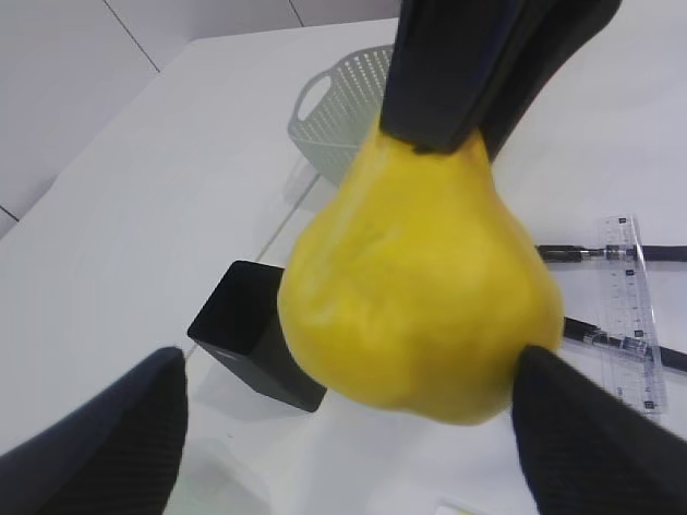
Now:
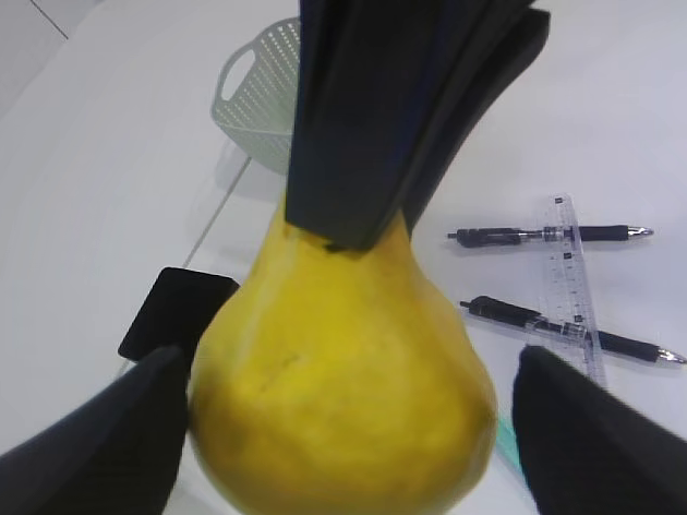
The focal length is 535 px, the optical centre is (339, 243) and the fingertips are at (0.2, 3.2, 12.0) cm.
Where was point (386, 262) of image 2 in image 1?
[468, 165]
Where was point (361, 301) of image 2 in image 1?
[444, 193]
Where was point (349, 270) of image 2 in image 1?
[434, 167]
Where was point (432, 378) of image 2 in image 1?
[504, 257]
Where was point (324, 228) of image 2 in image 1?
[416, 129]
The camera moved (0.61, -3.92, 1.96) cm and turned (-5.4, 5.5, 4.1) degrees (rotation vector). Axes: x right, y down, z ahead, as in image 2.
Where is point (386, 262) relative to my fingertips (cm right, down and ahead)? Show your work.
Match in image 1: (468, 165)
Lens distortion: small
Corrected for the turn = (468, 165) rotated by (5.4, -5.5, -4.1) degrees = (409, 107)
Disparity in y = 107 - 262 = -155 px
Pixels from centre = 107 - 243 = -136 px
Depth = (focal length * move down - pixels from centre * move ahead) / disparity = (535 * (-3.92) - (-136) * 1.96) / (-155) = (-2097.2 - (-266.56)) / (-155) = -1830.64 / (-155) = 11.8 cm
Right of the camera = (x - centre x) * depth / focal length = (386 - 339) * 11.8 / 535 = 1.0 cm
Down from the camera = (y - centre y) * depth / focal length = (262 - 243) * 11.8 / 535 = 0.4 cm
Offset = (right, down, depth) - fingertips = (1.0, 0.4, 11.8) - (0.2, 3.2, 12.0) = (0.8, -2.8, -0.2) cm
Would the fingertips close on that exact spot? no
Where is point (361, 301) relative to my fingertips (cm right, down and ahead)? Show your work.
Match in image 1: (444, 193)
Lens distortion: small
Corrected for the turn = (444, 193) rotated by (5.4, -5.5, -4.1) degrees = (387, 137)
Disparity in y = 137 - 301 = -164 px
Pixels from centre = 137 - 243 = -106 px
Depth = (focal length * move down - pixels from centre * move ahead) / disparity = (535 * (-3.92) - (-106) * 1.96) / (-164) = (-2097.2 - (-207.76)) / (-164) = -1889.44 / (-164) = 11.5 cm
Right of the camera = (x - centre x) * depth / focal length = (361 - 339) * 11.5 / 535 = 0.5 cm
Down from the camera = (y - centre y) * depth / focal length = (301 - 243) * 11.5 / 535 = 1.2 cm
Offset = (right, down, depth) - fingertips = (0.5, 1.2, 11.5) - (0.2, 3.2, 12.0) = (0.3, -2.0, -0.5) cm
Would the fingertips close on that exact spot? no
